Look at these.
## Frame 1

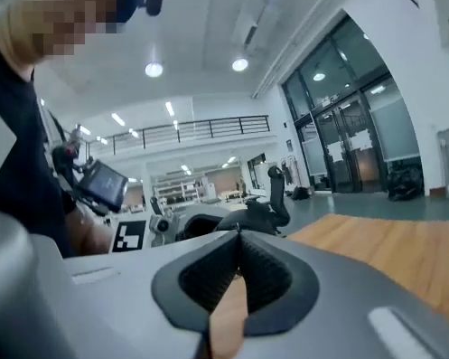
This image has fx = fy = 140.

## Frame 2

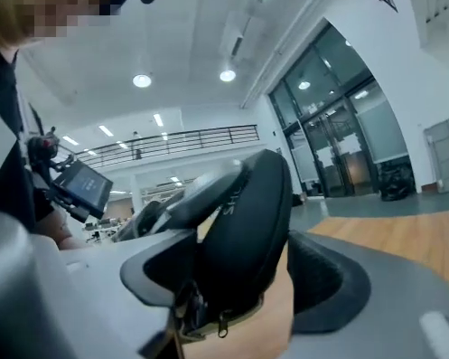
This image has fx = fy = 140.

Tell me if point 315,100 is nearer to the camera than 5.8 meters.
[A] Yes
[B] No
A
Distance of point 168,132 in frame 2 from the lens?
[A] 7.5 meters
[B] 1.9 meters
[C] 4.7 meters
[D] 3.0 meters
C
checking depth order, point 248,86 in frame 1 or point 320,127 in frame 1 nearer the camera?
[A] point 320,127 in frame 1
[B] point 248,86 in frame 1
A
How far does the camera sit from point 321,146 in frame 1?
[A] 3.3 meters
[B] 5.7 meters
A
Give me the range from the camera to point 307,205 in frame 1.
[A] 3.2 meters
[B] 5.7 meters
A
